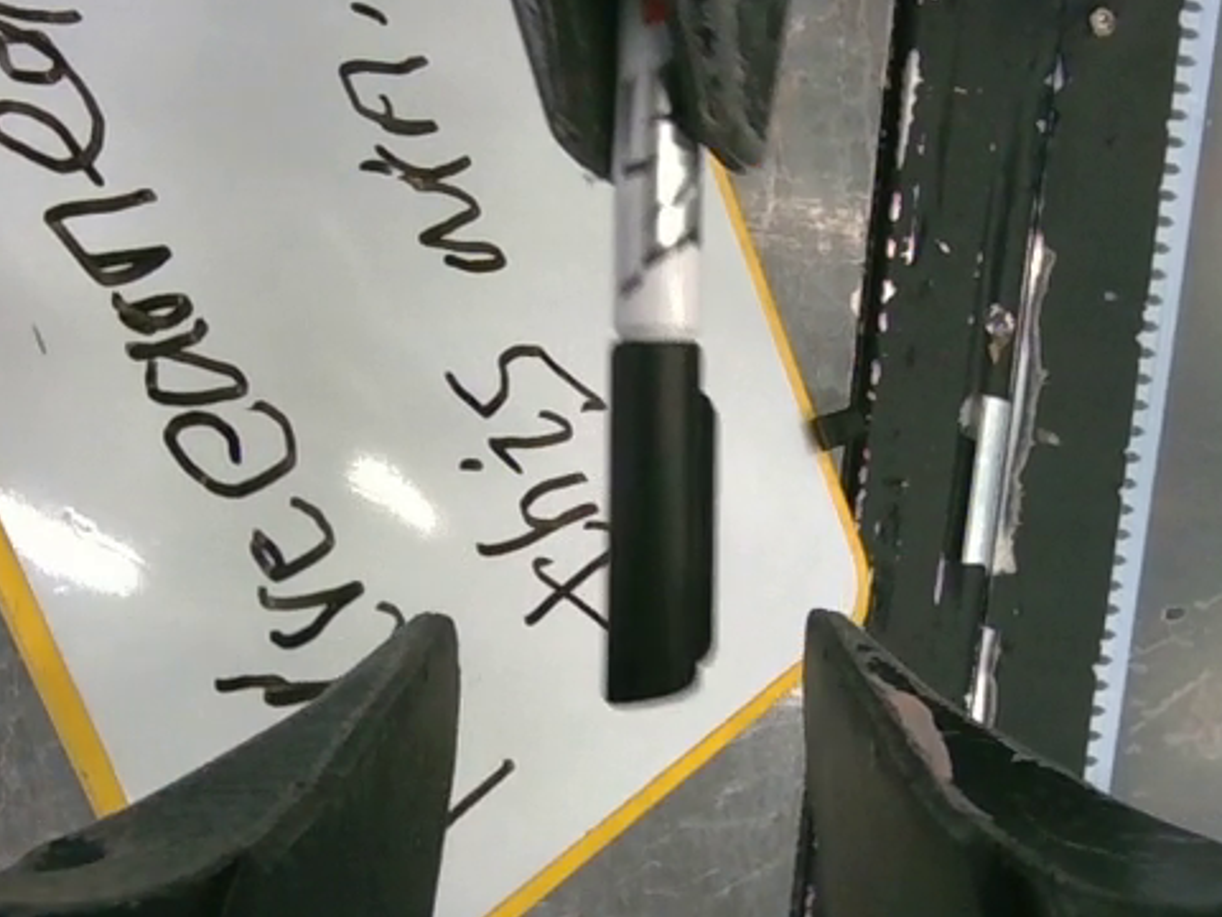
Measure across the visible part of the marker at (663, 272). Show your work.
Actual size ≈ 7.5 cm
Edge pixels: (659, 697), (666, 6)
Size in the image = √((666 − 659)² + (697 − 6)²) = 691 px
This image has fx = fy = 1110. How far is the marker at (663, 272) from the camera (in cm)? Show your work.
Depth = focal length × actual size ÷ size in the image = 1110 × 7.5 ÷ 691 = 12.0 cm
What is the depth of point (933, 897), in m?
0.08
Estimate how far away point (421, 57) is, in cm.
31.8
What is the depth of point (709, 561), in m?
0.13
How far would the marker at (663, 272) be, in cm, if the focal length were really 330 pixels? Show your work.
Depth = focal length × actual size ÷ size in the image = 330 × 7.5 ÷ 691 = 3.6 cm
